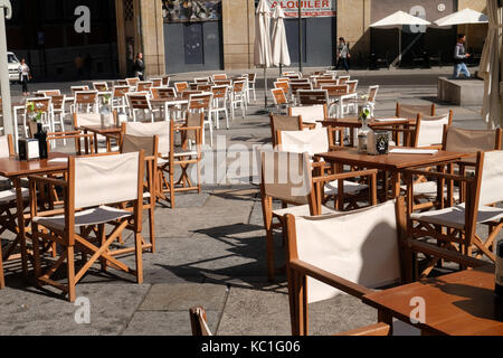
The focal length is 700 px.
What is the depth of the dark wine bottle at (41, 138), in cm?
615.8
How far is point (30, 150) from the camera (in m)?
6.059
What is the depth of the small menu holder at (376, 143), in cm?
599.2
